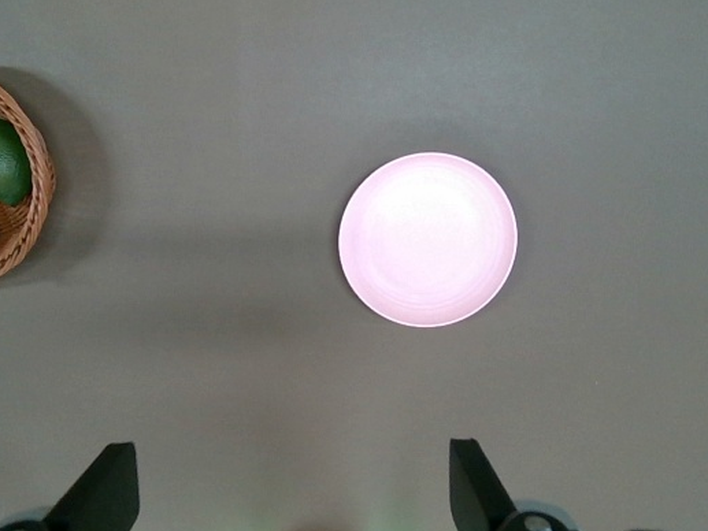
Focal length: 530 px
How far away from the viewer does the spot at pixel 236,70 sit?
0.571 metres

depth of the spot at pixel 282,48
0.566 metres

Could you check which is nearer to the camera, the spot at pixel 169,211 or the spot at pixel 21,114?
the spot at pixel 21,114

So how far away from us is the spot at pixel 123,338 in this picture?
0.640 metres

